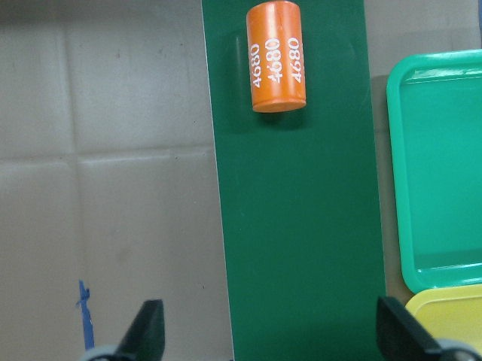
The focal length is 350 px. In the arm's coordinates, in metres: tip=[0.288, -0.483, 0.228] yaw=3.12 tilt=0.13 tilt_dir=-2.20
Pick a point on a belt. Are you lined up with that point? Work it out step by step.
Belt: at (301, 226)
Going straight down, the gripper lands at: (244, 247)
Error right in the image: about 0.054 m
Error up in the image: about 0.017 m
Image right, in the arm's axes = (cos(yaw), sin(yaw)) = (cos(3.12), sin(3.12)) = (-1.000, 0.022)
Image up, in the arm's axes = (-sin(yaw), cos(yaw)) = (-0.022, -1.000)
Move = error right * image right + error up * image up = 0.054 * (-1.000, 0.022) + 0.017 * (-0.022, -1.000) = (-0.054, -0.016) m
Target = tip + move = (0.288, -0.483) + (-0.054, -0.016) = (0.234, -0.499) m
Distance to move = sqrt((-0.054)^2 + (-0.016)^2) = 0.056 m
Lined up (within 0.02 m)? 0.056 >= 0.02, so no
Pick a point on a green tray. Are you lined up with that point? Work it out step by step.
Green tray: at (444, 174)
Going straight down, the gripper lands at: (244, 247)
Error right in the image: about 0.238 m
Error up in the image: about 0.065 m
Image right, in the arm's axes = (cos(yaw), sin(yaw)) = (cos(3.12), sin(3.12)) = (-1.000, 0.022)
Image up, in the arm's axes = (-sin(yaw), cos(yaw)) = (-0.022, -1.000)
Move = error right * image right + error up * image up = 0.238 * (-1.000, 0.022) + 0.065 * (-0.022, -1.000) = (-0.239, -0.060) m
Target = tip + move = (0.288, -0.483) + (-0.239, -0.060) = (0.049, -0.543) m
Distance to move = sqrt((-0.239)^2 + (-0.060)^2) = 0.246 m
Lined up (within 0.02 m)? 0.246 >= 0.02, so no
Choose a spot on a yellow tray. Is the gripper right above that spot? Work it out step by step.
Yellow tray: at (452, 320)
Going straight down, the gripper lands at: (244, 247)
Error right in the image: about 0.247 m
Error up in the image: about -0.108 m
Image right, in the arm's axes = (cos(yaw), sin(yaw)) = (cos(3.12), sin(3.12)) = (-1.000, 0.022)
Image up, in the arm's axes = (-sin(yaw), cos(yaw)) = (-0.022, -1.000)
Move = error right * image right + error up * image up = 0.247 * (-1.000, 0.022) + (-0.108) * (-0.022, -1.000) = (-0.245, 0.113) m
Target = tip + move = (0.288, -0.483) + (-0.245, 0.113) = (0.043, -0.370) m
Distance to move = sqrt((-0.245)^2 + 0.113^2) = 0.270 m
Lined up (within 0.02 m)? 0.270 >= 0.02, so no
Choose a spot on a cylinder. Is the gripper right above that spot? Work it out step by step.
Cylinder: at (277, 56)
Going straight down, the gripper lands at: (244, 247)
Error right in the image: about 0.028 m
Error up in the image: about 0.162 m
Image right, in the arm's axes = (cos(yaw), sin(yaw)) = (cos(3.12), sin(3.12)) = (-1.000, 0.022)
Image up, in the arm's axes = (-sin(yaw), cos(yaw)) = (-0.022, -1.000)
Move = error right * image right + error up * image up = 0.028 * (-1.000, 0.022) + 0.162 * (-0.022, -1.000) = (-0.032, -0.161) m
Target = tip + move = (0.288, -0.483) + (-0.032, -0.161) = (0.256, -0.644) m
Distance to move = sqrt((-0.032)^2 + (-0.161)^2) = 0.164 m
Lined up (within 0.02 m)? 0.164 >= 0.02, so no
